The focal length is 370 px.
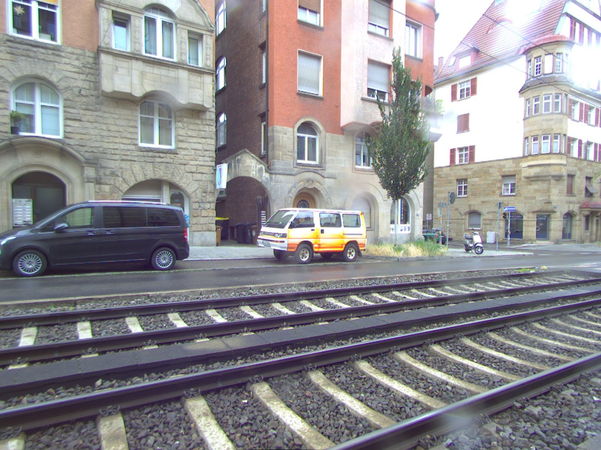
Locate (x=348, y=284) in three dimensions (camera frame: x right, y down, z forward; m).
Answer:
(1.16, 1.39, 9.07)

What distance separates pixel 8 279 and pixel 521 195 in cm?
3760

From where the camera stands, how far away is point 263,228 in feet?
44.3

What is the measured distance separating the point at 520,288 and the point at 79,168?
47.5 feet

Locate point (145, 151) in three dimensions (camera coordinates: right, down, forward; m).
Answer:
(-6.20, -2.85, 14.54)

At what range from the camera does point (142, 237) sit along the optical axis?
1009cm

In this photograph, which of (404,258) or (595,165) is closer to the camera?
(404,258)

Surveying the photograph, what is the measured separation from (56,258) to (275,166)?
35.4ft

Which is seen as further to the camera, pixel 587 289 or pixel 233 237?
pixel 233 237

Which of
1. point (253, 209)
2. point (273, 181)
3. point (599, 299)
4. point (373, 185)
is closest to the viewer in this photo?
point (599, 299)

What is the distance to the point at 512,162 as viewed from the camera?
35.1 meters

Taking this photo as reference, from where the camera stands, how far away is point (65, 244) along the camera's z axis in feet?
30.1

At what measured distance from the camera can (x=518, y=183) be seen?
3463cm

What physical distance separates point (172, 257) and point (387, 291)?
6.06 metres

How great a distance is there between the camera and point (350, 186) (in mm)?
20492

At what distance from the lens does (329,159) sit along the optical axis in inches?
777

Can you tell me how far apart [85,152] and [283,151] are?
8634mm

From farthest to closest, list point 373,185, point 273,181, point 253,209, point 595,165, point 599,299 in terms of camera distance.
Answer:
point 595,165, point 373,185, point 253,209, point 273,181, point 599,299

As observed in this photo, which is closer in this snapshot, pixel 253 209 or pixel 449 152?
pixel 253 209

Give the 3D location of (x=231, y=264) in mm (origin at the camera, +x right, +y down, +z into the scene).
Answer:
(-2200, 1196, 11634)

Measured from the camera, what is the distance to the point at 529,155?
3343 cm

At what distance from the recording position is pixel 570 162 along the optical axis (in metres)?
35.0

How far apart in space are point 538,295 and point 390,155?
9.49m
